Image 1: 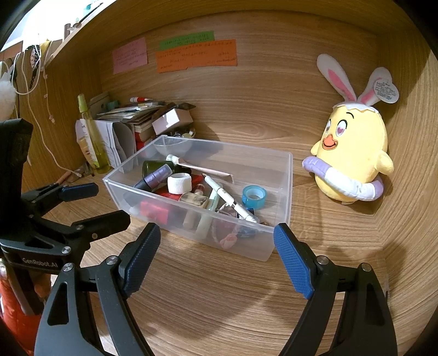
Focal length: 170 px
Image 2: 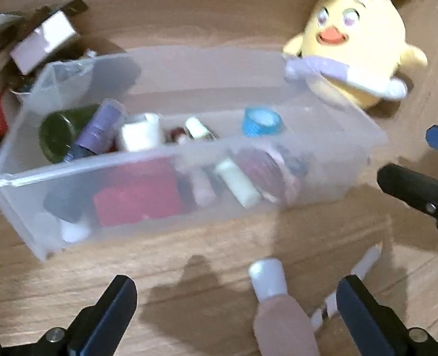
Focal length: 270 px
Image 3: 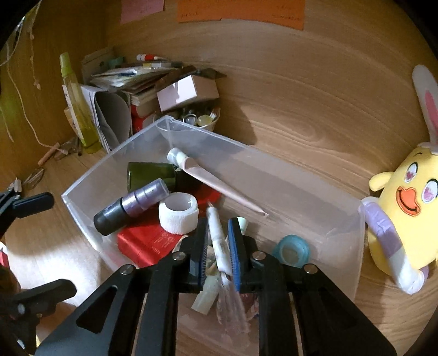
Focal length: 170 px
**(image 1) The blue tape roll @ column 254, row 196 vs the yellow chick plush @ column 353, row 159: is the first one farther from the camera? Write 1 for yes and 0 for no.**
1

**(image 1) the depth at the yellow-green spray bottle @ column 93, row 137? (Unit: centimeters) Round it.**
~33 cm.

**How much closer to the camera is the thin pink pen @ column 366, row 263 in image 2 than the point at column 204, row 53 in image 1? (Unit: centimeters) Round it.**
12 cm.

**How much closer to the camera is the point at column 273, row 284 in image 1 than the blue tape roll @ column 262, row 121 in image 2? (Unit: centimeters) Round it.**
11 cm.

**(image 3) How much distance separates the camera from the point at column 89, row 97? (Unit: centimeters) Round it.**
~18 cm.

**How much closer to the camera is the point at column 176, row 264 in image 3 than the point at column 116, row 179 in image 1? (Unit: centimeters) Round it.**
17 cm.

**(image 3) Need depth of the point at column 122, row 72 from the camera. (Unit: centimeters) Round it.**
~19 cm.

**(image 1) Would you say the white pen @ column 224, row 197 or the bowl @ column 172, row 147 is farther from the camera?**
The bowl.

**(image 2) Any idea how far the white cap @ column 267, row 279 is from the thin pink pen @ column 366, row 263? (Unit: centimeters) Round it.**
~9 cm.

